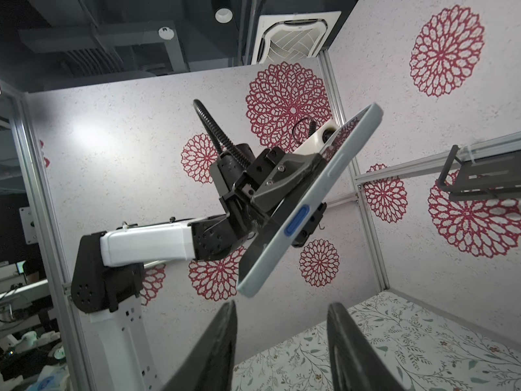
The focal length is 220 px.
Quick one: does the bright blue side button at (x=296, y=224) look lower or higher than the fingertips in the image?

In the image, the bright blue side button at (x=296, y=224) appears higher than the fingertips.

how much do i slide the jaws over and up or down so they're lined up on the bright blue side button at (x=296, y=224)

The move is 0.009m to the right and 0.011m up.

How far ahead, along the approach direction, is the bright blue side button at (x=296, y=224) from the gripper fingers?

Around 0.047m to go.

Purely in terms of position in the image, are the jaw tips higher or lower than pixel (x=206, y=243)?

The jaw tips are lower in the image.

